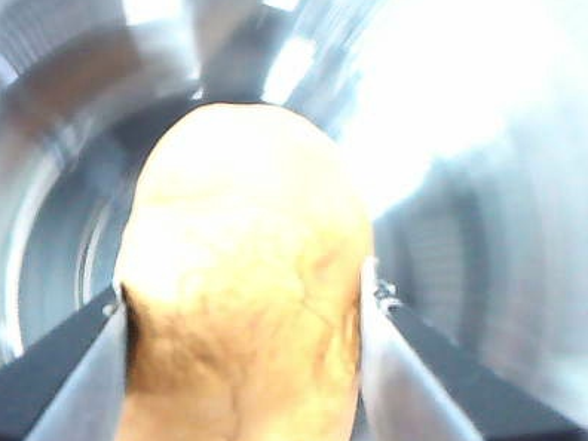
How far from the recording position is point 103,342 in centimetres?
10.6

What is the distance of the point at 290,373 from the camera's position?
0.122 meters

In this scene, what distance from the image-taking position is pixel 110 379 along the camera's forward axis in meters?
0.117

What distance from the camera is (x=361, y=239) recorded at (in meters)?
0.135

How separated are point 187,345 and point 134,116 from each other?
19.8cm

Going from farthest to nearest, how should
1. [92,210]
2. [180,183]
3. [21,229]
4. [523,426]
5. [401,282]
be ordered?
[401,282] → [92,210] → [21,229] → [180,183] → [523,426]

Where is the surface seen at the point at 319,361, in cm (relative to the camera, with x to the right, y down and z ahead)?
(0.5, 2.6, 12.5)

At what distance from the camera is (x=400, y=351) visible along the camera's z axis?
0.111m

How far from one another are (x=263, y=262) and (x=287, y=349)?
16 millimetres

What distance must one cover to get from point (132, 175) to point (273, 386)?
20.8 centimetres

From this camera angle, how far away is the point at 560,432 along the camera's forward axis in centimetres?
7.3

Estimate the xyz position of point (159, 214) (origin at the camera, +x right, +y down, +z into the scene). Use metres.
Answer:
(-0.026, -0.001, 0.127)

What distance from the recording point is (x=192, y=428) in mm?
120

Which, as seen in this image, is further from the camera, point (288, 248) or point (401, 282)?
point (401, 282)

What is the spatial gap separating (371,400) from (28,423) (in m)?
0.064

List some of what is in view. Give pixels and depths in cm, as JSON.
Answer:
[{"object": "potato", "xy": [247, 291], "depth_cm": 11.8}]

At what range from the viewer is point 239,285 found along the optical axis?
0.388 ft

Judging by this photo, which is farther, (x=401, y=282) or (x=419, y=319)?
(x=401, y=282)
